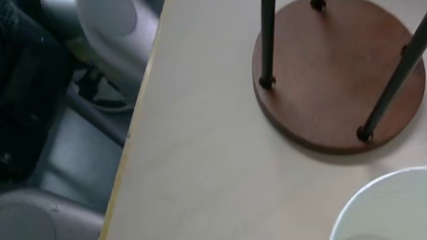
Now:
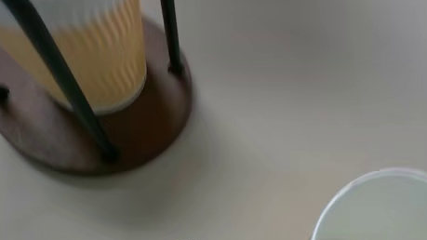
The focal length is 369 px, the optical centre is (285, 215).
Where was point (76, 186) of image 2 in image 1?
[319, 154]
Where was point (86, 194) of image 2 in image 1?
[328, 161]
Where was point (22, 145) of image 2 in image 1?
[275, 117]
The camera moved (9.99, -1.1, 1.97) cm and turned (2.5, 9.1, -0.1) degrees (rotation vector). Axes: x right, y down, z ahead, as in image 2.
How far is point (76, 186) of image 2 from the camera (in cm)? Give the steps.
Same point in image 1: (319, 154)
Lens distortion: small
Without the rotation = (319, 154) rotated by (-2.5, -9.1, 0.1) degrees = (260, 171)
Shift in x = 260 − 76 = 184 px
Pixels from centre = 260 − 285 = -25 px
Depth = (focal length × move right − pixels from centre × move ahead) ÷ shift = (369 × 9.99 − (-25) × 1.97) ÷ 184 = (3686.31 − (-49.25)) ÷ 184 = 3735.56 ÷ 184 = 20.3 cm
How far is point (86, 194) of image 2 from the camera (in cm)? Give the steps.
Same point in image 1: (328, 161)
Lens distortion: small
Without the rotation = (328, 161) rotated by (-2.5, -9.1, 0.1) degrees = (269, 178)
Shift in x = 269 − 86 = 183 px
Pixels from centre = 269 − 285 = -16 px
Depth = (focal length × move right − pixels from centre × move ahead) ÷ shift = (369 × 9.99 − (-16) × 1.97) ÷ 183 = (3686.31 − (-31.52)) ÷ 183 = 3717.83 ÷ 183 = 20.3 cm
